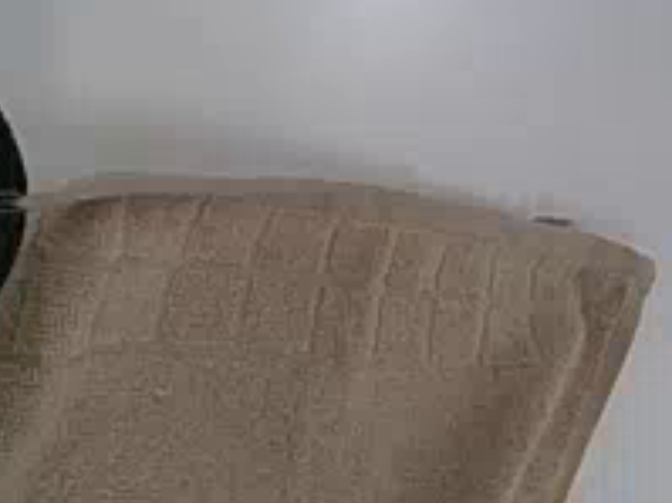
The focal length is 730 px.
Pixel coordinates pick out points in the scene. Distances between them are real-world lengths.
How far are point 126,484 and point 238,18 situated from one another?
177 mm

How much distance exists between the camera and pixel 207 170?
0.867 feet

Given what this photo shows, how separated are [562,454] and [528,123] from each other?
0.162 m

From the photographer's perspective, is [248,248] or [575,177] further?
[575,177]

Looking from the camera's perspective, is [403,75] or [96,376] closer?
[96,376]

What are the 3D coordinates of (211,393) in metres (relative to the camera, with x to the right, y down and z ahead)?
(-0.048, 0.054, 0.279)

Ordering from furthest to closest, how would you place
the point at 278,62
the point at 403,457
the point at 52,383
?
1. the point at 403,457
2. the point at 278,62
3. the point at 52,383

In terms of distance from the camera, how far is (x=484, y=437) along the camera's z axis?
0.340 meters

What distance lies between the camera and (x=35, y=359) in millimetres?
234

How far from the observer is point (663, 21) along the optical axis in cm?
40.4

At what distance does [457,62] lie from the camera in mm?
328

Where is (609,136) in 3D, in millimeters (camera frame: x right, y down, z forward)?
(140, -60, 387)

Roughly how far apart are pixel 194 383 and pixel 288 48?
0.438 ft

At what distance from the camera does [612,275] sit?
381mm

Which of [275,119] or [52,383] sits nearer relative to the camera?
[52,383]

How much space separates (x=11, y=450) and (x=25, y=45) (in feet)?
0.433

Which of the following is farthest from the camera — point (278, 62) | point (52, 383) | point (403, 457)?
point (403, 457)

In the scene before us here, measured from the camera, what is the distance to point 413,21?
31.4cm

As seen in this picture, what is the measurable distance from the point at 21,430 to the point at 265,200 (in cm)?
11.6

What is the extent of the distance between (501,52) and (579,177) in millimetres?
79

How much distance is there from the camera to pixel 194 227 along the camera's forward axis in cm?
26.2

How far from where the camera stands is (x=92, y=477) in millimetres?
256

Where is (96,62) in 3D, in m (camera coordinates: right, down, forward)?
(-0.082, -0.065, 0.240)
